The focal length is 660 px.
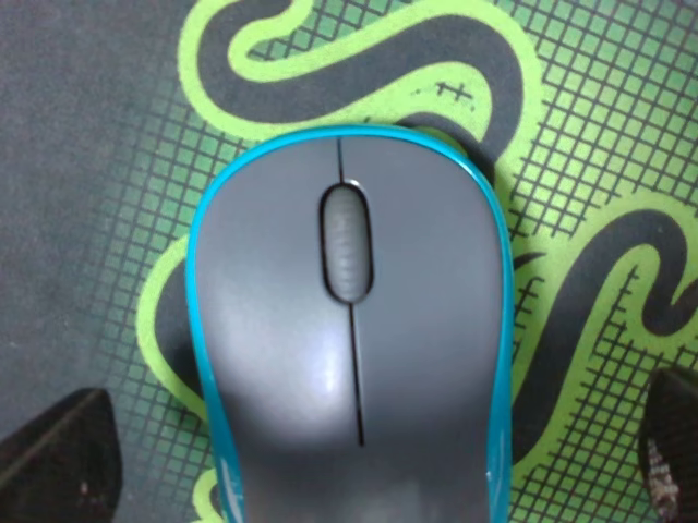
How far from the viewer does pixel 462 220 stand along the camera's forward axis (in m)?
0.111

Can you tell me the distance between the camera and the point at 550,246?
13.3 cm

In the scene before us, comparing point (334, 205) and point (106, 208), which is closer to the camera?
point (334, 205)

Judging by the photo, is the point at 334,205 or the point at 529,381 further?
the point at 529,381

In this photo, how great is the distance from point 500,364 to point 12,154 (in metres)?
0.099

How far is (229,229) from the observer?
0.111m

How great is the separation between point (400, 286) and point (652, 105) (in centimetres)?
6.2

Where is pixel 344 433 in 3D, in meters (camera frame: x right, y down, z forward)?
(-0.002, 0.027, 0.105)

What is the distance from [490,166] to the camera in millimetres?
128

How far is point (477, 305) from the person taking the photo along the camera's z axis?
10.9 centimetres

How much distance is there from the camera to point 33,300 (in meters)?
0.135

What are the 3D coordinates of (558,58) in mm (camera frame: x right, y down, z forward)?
(38, -38, 124)

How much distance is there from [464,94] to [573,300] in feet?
0.155

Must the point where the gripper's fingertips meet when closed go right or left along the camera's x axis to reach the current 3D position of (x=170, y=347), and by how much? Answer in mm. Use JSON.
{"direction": "left", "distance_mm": 41}

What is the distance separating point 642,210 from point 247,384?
83 mm

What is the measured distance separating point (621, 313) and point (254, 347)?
7.6 centimetres

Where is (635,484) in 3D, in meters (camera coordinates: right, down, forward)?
(0.039, 0.030, 0.093)

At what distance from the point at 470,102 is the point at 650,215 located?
42mm

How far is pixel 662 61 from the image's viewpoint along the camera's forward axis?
124 millimetres

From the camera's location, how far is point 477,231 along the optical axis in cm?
11.1

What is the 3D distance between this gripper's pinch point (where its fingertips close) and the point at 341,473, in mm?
19

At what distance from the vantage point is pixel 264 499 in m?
0.110

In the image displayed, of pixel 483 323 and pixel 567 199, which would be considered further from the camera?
pixel 567 199

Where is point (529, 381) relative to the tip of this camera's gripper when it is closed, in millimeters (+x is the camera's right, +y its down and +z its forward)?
(34, -5, 17)
